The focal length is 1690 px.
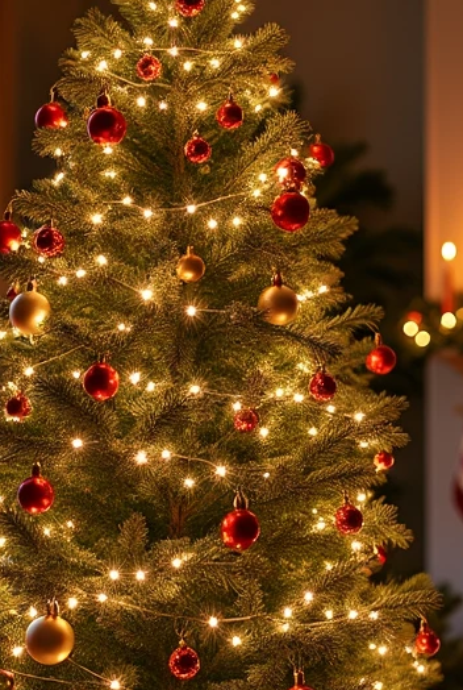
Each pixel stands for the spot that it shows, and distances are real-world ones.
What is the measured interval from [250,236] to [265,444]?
15.1 inches

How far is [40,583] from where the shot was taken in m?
2.93

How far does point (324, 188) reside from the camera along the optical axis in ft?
18.0

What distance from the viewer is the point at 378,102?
18.9 ft

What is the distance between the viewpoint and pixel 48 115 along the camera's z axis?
322 cm

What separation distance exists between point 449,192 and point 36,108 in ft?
5.22

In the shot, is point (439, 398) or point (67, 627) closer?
point (67, 627)

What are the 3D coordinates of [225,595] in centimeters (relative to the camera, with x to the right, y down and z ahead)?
(-1, 46, 308)

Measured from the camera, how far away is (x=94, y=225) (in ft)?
10.3

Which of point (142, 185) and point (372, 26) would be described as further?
point (372, 26)

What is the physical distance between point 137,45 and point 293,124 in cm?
33

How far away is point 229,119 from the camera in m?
3.14

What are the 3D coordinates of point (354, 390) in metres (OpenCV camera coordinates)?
(0.24, 0.09, 3.27)

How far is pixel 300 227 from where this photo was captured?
304 centimetres

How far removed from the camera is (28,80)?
19.5 ft

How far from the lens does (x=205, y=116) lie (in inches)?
131

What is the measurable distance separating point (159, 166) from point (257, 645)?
951 millimetres

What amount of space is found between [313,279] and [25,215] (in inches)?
21.8

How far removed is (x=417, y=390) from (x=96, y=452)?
265 cm

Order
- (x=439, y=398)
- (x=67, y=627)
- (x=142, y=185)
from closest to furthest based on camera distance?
(x=67, y=627)
(x=142, y=185)
(x=439, y=398)

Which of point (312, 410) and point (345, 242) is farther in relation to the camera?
point (345, 242)

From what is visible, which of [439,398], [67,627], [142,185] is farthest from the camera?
[439,398]

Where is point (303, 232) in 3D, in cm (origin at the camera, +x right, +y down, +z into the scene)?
(14, -21, 321)
